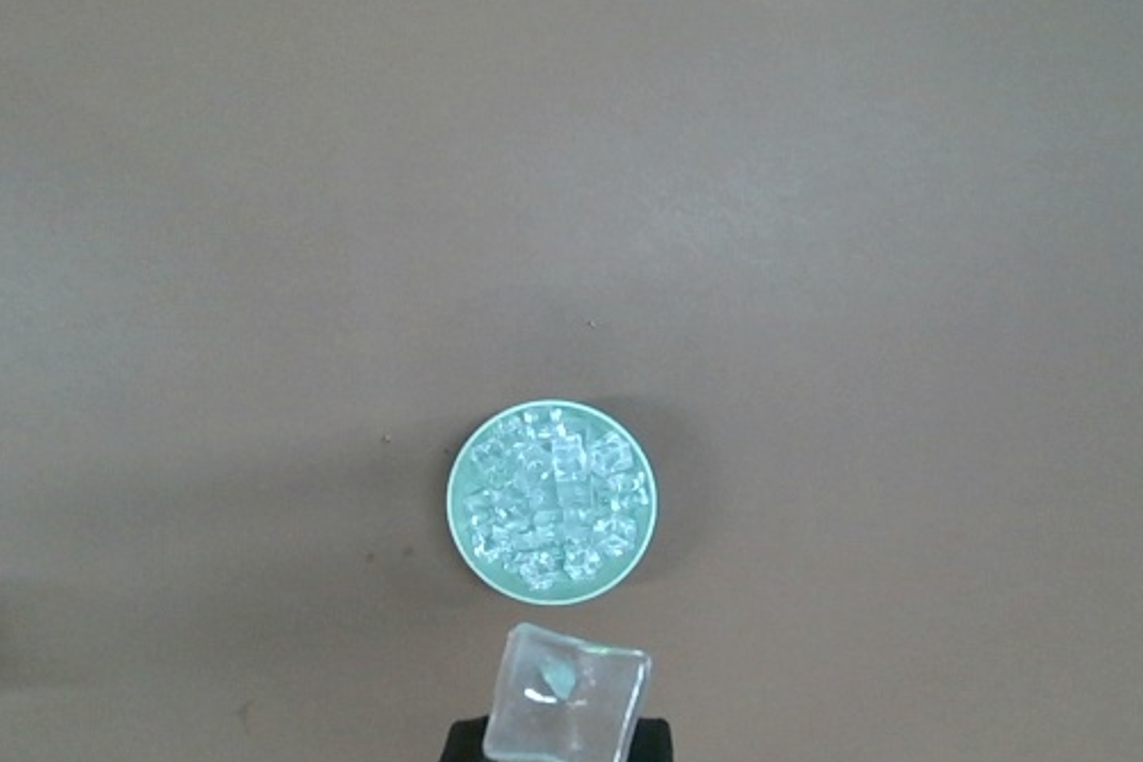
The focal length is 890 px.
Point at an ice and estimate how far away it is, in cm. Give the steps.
Position in the image: (569, 694)
Edge pixels: (495, 688), (635, 722)
Span in pixels = √((635 - 495)² + (722 - 688)²) = 144 px
Physical span ≈ 2.7 cm
Depth = focal length × physical span / span in pixels = 890 × 2.7 / 144 = 16.7 cm
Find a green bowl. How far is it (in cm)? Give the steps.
Position in the image: (477, 482)
Edge pixels: (448, 501), (655, 501)
Span in pixels = 655 - 448 = 207 px
Physical span ≈ 13.4 cm
Depth = focal length × physical span / span in pixels = 890 × 13.4 / 207 = 57.6 cm
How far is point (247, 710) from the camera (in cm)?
64.2
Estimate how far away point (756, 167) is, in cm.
58.7
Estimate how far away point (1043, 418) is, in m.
0.618
